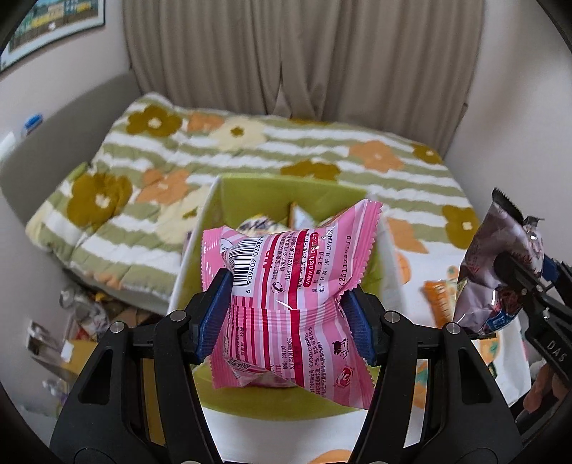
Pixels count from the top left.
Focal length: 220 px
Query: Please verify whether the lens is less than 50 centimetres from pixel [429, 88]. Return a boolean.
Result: false
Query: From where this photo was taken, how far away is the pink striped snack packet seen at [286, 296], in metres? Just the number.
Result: 0.096
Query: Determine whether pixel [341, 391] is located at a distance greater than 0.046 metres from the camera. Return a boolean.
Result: true
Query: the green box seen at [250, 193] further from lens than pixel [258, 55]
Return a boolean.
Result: false
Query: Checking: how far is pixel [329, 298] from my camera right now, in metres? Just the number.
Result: 0.093
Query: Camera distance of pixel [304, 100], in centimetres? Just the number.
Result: 111.1
